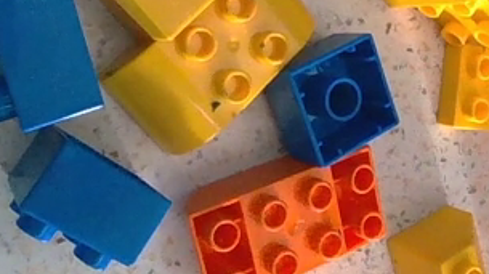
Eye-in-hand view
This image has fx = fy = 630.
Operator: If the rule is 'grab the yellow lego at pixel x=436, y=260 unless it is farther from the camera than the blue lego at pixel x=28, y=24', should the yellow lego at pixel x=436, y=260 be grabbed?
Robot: No
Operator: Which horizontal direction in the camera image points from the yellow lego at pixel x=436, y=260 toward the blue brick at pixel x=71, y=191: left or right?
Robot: Left
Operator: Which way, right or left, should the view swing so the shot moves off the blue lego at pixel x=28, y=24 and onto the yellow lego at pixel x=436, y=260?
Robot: Right
